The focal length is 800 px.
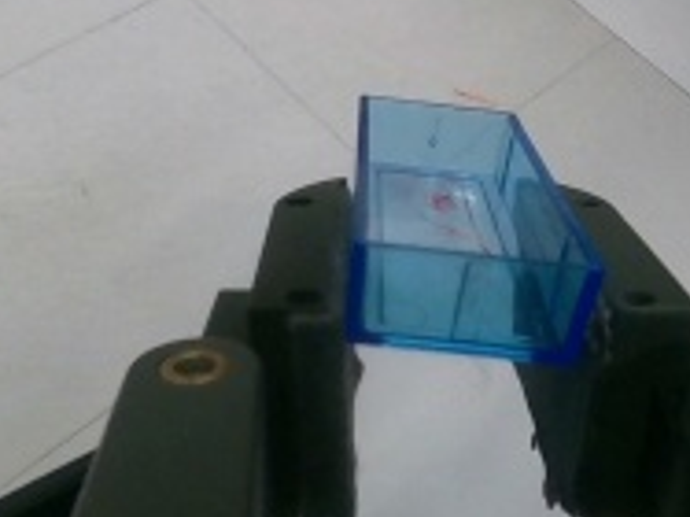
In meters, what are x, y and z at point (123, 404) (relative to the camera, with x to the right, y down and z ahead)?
(-0.021, 0.014, 0.075)

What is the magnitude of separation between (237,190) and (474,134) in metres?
0.09

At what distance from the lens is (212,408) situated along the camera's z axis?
0.242 ft

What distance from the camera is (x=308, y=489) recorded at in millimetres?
88

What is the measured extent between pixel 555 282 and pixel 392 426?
93 millimetres

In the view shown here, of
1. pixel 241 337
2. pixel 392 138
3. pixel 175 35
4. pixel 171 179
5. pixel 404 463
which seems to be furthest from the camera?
pixel 175 35

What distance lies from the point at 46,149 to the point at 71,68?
0.089 ft

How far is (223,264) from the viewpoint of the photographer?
0.627 feet

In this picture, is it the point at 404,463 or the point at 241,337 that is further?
the point at 404,463

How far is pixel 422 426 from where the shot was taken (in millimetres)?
176

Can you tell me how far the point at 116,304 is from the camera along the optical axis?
18.2 centimetres

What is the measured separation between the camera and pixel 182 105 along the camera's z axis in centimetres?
21.4

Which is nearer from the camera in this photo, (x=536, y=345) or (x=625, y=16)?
(x=536, y=345)

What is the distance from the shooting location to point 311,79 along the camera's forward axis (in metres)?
0.22

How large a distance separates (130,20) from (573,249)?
173 mm

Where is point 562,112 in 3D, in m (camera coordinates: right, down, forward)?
(0.062, -0.041, 0.228)

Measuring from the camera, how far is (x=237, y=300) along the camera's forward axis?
94mm

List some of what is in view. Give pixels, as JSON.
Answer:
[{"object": "cap", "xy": [459, 230]}]
